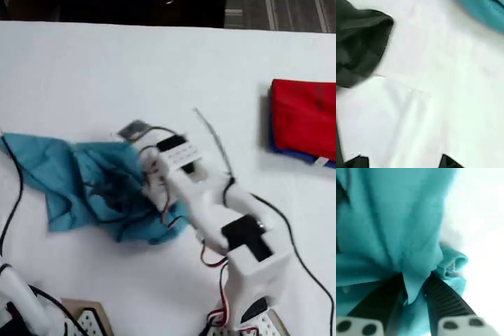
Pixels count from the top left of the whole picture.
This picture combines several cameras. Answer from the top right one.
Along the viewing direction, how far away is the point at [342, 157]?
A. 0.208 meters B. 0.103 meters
A
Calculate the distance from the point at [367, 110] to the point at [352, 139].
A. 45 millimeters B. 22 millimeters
B
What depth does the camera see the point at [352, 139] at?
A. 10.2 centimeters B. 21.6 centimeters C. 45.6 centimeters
B
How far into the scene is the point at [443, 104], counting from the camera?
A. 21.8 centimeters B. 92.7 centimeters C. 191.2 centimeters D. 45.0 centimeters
A
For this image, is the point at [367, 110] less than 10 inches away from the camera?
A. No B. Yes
B
